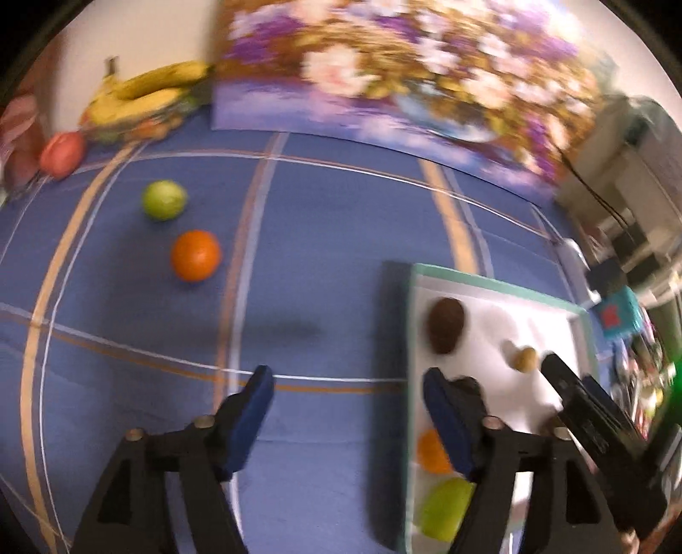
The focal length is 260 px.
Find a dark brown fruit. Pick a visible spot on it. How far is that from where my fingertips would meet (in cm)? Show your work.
Where the fingertips would meet: at (344, 366), depth ≈ 13.1 cm
Dark brown fruit: at (446, 318), depth ≈ 18.1 cm
Ahead = object depth - fingertip depth = 18.1 - 13.1 = 5.0 cm
Right of the fingertips ≈ 7.4 cm
Down from the fingertips ≈ -2.0 cm
Straight-line distance = sqrt(ahead^2 + right^2 + down^2) = sqrt(5.0^2 + 7.4^2 + (-2.0)^2) = 9.2 cm
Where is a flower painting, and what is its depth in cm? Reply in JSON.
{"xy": [432, 87], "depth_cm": 23.6}
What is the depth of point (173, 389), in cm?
14.2
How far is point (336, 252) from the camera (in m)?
0.21
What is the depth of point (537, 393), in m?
0.20
